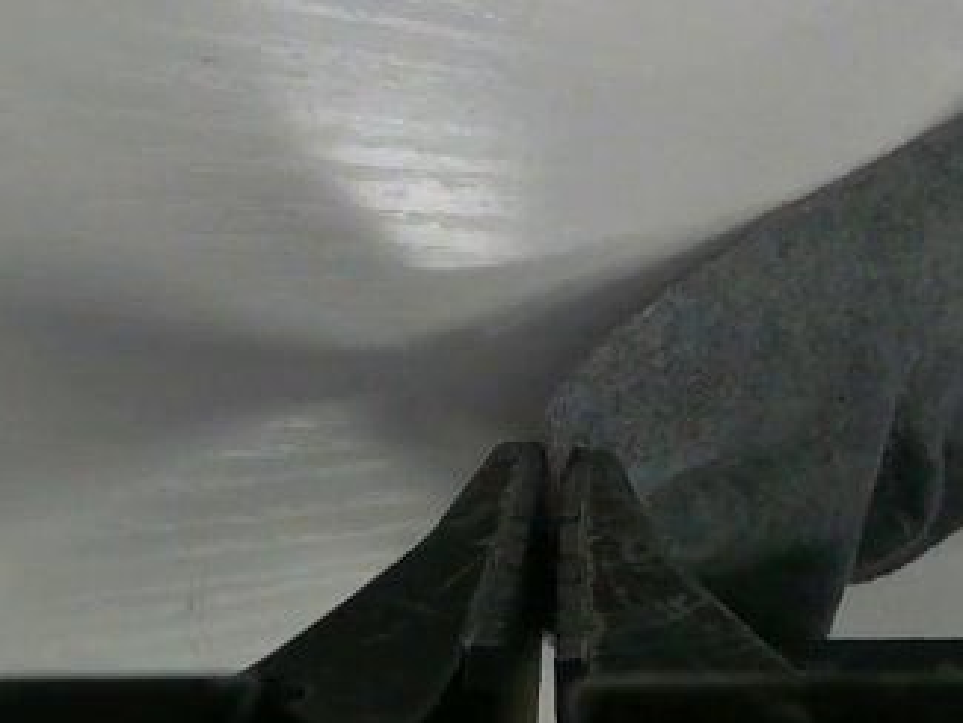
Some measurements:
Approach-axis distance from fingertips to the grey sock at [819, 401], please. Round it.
4 cm
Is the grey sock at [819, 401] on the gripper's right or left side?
right
